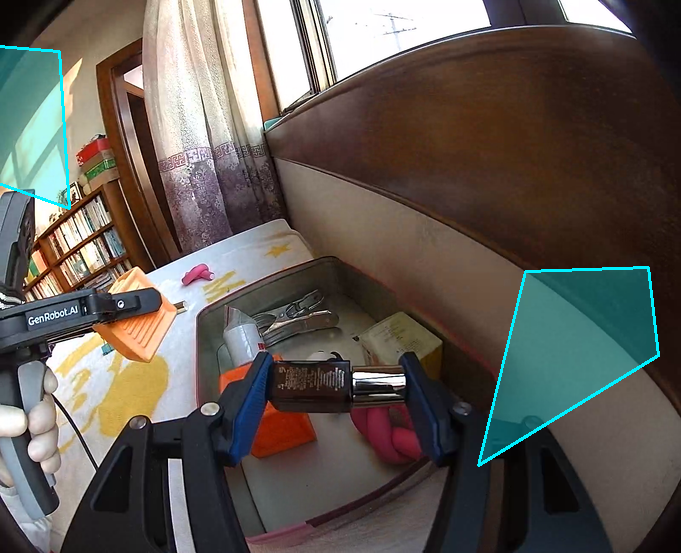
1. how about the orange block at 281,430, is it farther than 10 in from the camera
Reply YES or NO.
NO
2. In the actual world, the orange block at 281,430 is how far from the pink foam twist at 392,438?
2.9 in
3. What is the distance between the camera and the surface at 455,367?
6.6 in
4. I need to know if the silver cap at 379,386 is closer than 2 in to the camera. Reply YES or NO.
NO
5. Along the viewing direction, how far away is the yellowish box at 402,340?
7.3 in
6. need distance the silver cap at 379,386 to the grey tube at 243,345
6.5 in
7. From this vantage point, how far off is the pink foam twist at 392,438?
5.7 in
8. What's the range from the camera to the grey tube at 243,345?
9.0 in
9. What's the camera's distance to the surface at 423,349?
6.8 in
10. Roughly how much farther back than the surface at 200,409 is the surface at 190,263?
20.7 in
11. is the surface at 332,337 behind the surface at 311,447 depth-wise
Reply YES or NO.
YES
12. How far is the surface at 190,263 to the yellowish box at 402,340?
23.6 in
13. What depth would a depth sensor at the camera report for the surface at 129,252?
54.2 in
